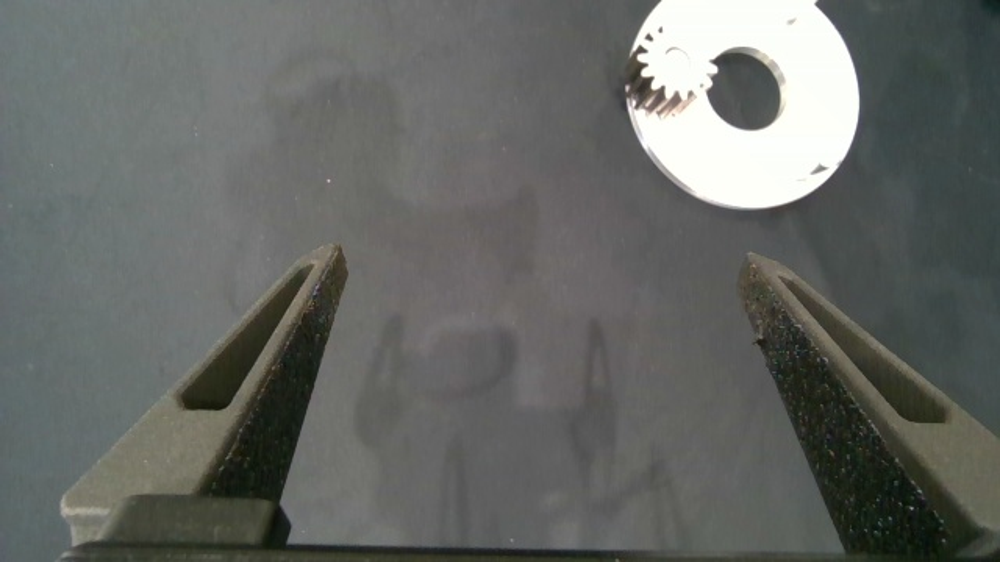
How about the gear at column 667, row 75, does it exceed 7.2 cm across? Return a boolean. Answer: false
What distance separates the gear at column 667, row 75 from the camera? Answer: about 26 cm
